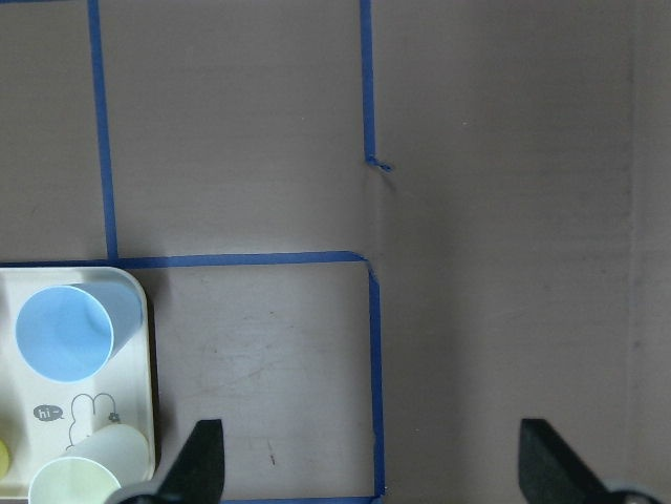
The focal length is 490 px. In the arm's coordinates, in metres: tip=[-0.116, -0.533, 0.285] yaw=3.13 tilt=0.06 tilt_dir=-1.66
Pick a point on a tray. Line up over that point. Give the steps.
Tray: pixel (47, 415)
Going straight down, the gripper lands at: (352, 300)
Error right in the picture ≈ -0.295 m
Error up in the picture ≈ -0.106 m
Picture right, in the arm's axes = (cos(yaw), sin(yaw)) = (cos(3.13), sin(3.13)) = (-1.000, 0.012)
Picture up, in the arm's axes = (-sin(yaw), cos(yaw)) = (-0.012, -1.000)
Move = error right × picture right + error up × picture up = -0.295 × (-1.000, 0.012) + (-0.106) × (-0.012, -1.000) = (0.296, 0.102) m
Goal = tip + move = (-0.116, -0.533) + (0.296, 0.102) = (0.180, -0.431) m
Distance to move = √(0.296² + 0.102²) = 0.313 m
Lined up already (within 0.02 m)? 0.313 ≥ 0.02, so no
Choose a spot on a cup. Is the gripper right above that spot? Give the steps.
Cup: pixel (73, 326)
Going straight down, the gripper lands at: (352, 300)
Error right in the picture ≈ -0.250 m
Error up in the picture ≈ -0.015 m
Picture right, in the arm's axes = (cos(yaw), sin(yaw)) = (cos(3.13), sin(3.13)) = (-1.000, 0.012)
Picture up, in the arm's axes = (-sin(yaw), cos(yaw)) = (-0.012, -1.000)
Move = error right × picture right + error up × picture up = -0.250 × (-1.000, 0.012) + (-0.015) × (-0.012, -1.000) = (0.250, 0.012) m
Goal = tip + move = (-0.116, -0.533) + (0.250, 0.012) = (0.134, -0.521) m
Distance to move = √(0.250² + 0.012²) = 0.250 m
Lined up (within 0.02 m)? 0.250 ≥ 0.02, so no
